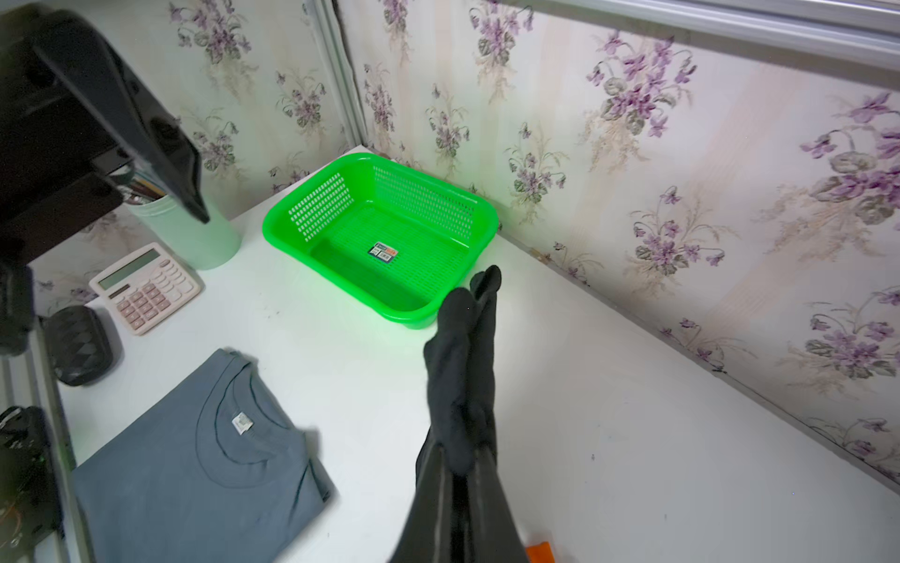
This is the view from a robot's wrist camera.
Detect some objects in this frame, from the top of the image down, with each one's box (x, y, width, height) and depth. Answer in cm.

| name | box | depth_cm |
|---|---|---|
| green plastic basket | [262, 153, 236, 175] | 64.5 |
| green pen holder | [124, 195, 117, 75] | 59.3 |
| pink calculator | [90, 243, 111, 92] | 57.6 |
| gray folded t-shirt | [73, 350, 257, 213] | 41.1 |

